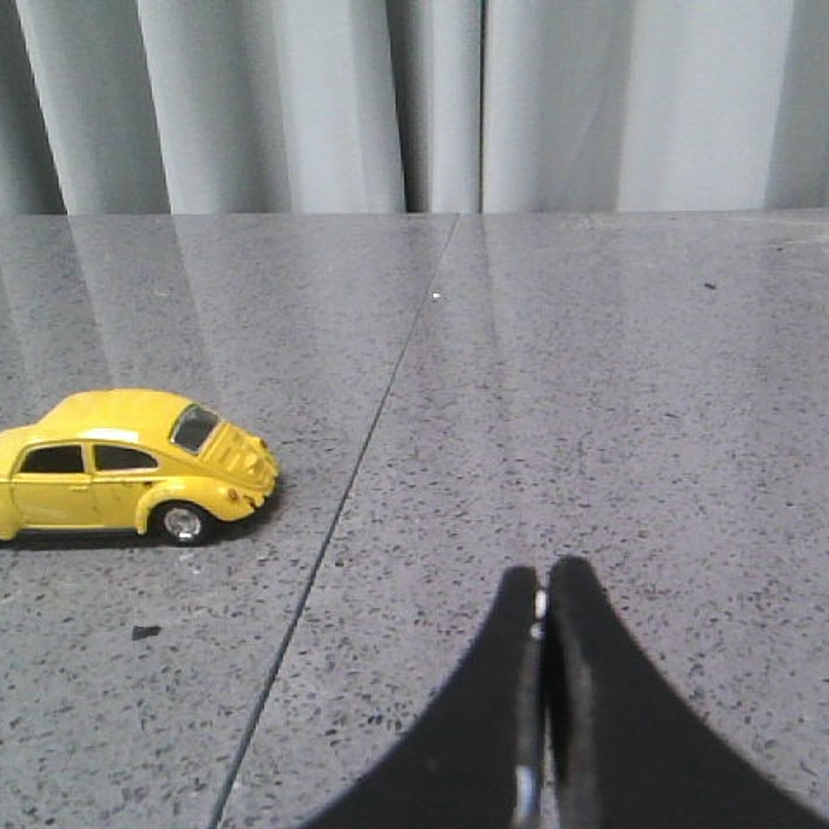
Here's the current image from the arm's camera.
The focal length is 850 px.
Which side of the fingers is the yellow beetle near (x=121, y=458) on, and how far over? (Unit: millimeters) From here, 134mm to the left.
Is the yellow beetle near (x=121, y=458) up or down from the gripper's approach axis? It's down in the gripper's frame.
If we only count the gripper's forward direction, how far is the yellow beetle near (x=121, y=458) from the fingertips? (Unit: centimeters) Around 14.3cm forward.
